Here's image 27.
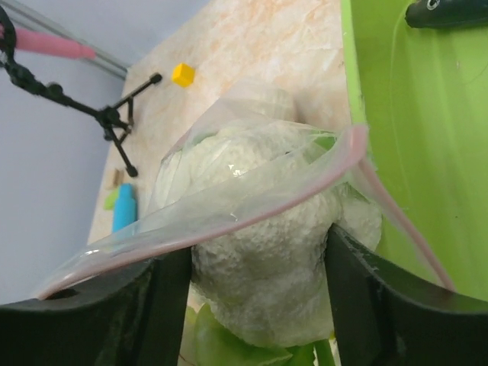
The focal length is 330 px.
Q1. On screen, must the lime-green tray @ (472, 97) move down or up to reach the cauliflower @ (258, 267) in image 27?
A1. Down

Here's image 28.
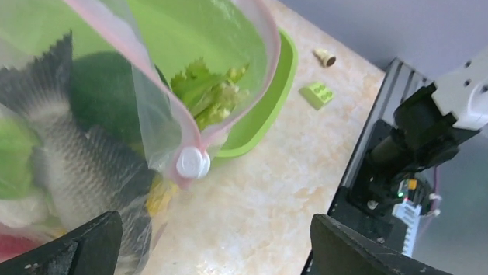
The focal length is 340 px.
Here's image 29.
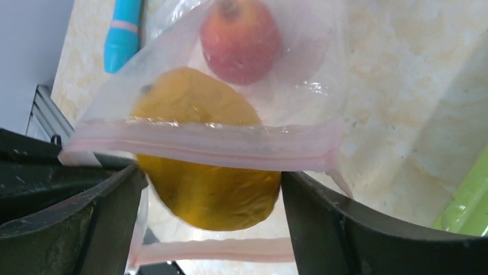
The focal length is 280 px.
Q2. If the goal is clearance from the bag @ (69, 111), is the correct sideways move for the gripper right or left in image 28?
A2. Right

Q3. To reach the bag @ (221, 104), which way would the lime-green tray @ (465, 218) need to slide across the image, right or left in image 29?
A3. Left

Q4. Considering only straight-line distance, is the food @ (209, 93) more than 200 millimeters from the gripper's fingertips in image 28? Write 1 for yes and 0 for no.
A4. 0

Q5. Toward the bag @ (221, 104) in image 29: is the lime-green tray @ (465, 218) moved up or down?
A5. Up

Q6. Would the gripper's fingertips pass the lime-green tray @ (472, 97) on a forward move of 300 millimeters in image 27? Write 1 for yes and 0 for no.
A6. 1

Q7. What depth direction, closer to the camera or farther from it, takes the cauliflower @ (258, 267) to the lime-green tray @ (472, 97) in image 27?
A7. Farther

